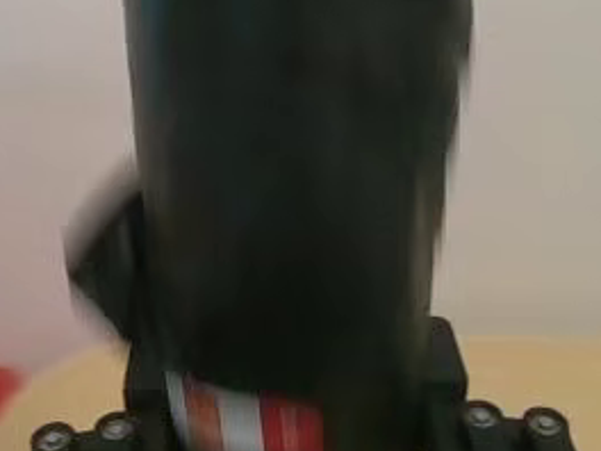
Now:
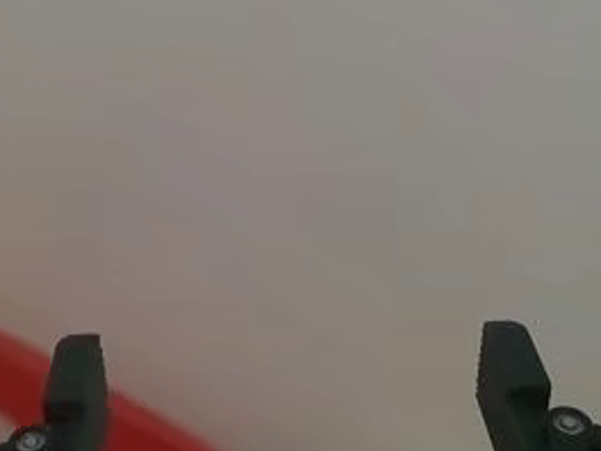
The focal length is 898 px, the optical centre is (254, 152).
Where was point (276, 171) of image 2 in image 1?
hidden
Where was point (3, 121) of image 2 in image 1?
out of view
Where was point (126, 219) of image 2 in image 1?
[35, 172]
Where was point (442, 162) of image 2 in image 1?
out of view
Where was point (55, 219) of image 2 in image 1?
out of view
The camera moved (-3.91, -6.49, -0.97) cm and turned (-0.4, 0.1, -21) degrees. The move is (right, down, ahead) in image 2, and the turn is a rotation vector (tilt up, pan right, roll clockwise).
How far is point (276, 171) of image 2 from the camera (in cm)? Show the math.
In image 1: hidden, so can't triangulate
Depth by eye ≈ 40.1 cm
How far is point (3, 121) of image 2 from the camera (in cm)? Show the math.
In image 1: out of view, so can't triangulate
Depth by eye ≈ 44.7 cm
